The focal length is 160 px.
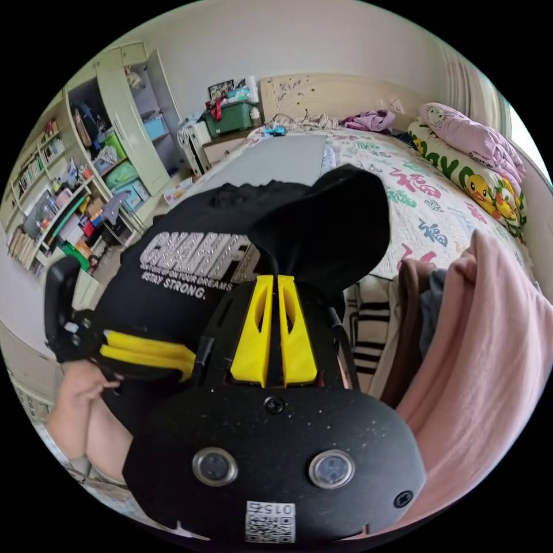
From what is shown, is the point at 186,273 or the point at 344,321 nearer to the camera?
the point at 344,321

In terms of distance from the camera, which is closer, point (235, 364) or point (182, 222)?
point (235, 364)

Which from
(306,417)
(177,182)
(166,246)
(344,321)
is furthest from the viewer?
(177,182)

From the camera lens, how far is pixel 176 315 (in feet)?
0.860

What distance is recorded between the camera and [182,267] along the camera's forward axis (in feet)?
1.071

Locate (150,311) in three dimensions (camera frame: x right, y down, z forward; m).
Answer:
(-0.264, 0.062, 0.276)

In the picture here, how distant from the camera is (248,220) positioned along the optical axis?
36.9cm

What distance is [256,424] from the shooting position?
0.127ft

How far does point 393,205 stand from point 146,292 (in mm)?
673

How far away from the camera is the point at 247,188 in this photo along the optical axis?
45.1 cm

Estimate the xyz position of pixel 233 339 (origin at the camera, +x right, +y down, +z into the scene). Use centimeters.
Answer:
(-2.0, 2.7, 7.2)

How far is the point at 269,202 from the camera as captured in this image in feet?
1.298

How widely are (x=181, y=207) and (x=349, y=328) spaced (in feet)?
2.040

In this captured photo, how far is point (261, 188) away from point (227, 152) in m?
1.501

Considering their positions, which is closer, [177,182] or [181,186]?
[181,186]

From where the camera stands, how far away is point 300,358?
65 mm

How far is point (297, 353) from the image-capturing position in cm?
6.7

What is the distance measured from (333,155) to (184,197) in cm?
72.2

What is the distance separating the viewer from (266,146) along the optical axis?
82.7cm

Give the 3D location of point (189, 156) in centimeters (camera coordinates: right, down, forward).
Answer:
(-108.1, -156.3, 151.0)

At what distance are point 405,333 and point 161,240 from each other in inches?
23.62

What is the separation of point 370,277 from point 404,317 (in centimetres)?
8.7

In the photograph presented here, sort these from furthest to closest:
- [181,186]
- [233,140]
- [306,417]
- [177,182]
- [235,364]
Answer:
[177,182], [181,186], [233,140], [235,364], [306,417]
